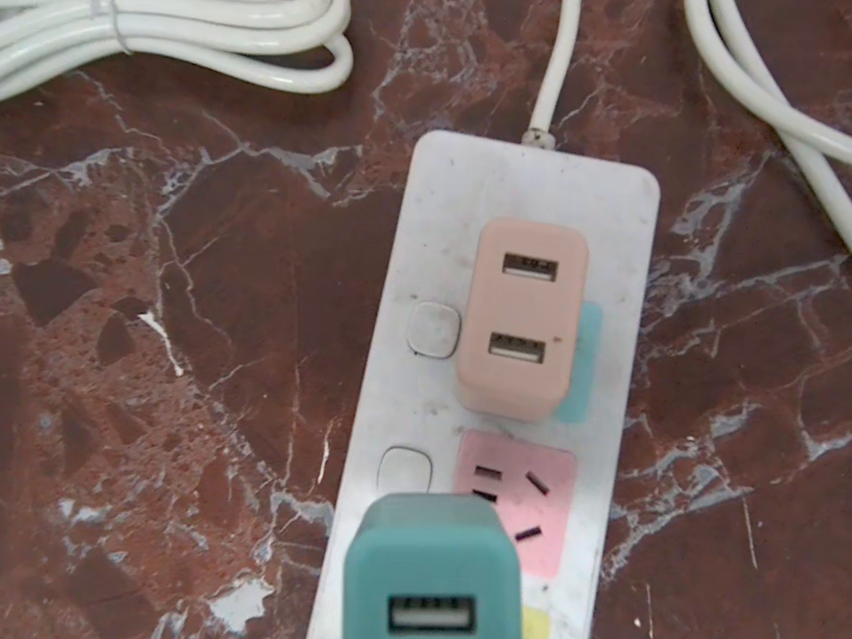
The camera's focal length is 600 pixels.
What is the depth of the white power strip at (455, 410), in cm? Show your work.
Actual size ≈ 7.8 cm
Edges: (360, 395), (620, 438)
Apparent size = √((620 − 360)² + (438 − 395)²) = 264 px
Distance = focal length × actual size / apparent size = 600 × 7.8 / 264 = 17.7 cm
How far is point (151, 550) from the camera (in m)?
0.210
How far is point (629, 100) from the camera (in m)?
0.224
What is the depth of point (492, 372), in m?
0.136
